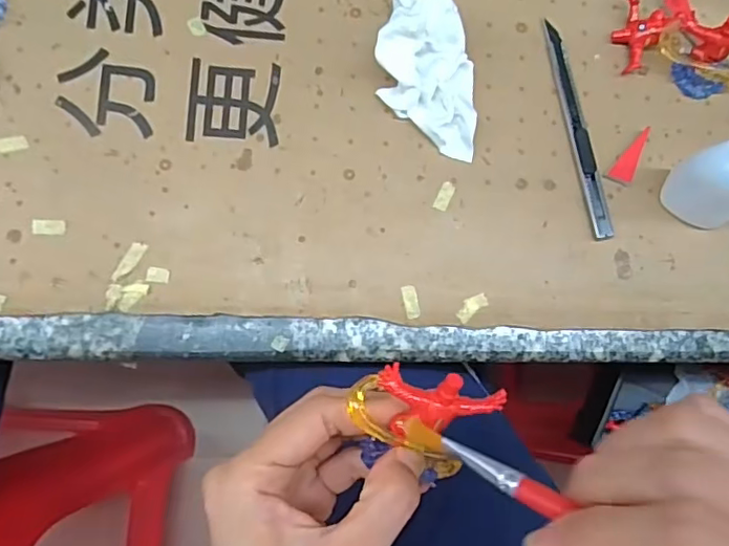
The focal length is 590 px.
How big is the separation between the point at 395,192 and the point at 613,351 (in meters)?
0.16

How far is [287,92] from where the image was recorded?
0.35m

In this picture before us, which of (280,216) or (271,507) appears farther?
(280,216)

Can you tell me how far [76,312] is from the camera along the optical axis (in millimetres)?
342

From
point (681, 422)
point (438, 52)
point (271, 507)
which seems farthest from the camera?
point (438, 52)

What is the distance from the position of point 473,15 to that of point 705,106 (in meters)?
0.16

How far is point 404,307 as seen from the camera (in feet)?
1.09

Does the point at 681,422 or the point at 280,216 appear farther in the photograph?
the point at 280,216

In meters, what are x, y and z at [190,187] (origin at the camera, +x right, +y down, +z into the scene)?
(-0.092, -0.046, 0.347)

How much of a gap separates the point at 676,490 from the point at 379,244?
22.4 cm

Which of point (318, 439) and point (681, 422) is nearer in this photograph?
point (681, 422)

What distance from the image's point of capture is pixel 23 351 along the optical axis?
345 mm

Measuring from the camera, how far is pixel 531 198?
33.9 cm

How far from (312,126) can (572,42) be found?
168 mm

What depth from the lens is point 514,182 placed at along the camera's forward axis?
1.118ft

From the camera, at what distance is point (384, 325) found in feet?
1.11

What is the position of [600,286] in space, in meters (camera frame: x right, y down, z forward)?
(0.139, 0.008, 0.327)

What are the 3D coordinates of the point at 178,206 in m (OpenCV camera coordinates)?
(-0.097, -0.035, 0.345)

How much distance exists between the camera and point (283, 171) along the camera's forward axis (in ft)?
1.14

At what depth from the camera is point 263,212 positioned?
1.122 feet

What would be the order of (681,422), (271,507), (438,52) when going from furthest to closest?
(438,52), (271,507), (681,422)

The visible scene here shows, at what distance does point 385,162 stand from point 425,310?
0.09m

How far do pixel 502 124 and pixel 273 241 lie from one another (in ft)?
0.49
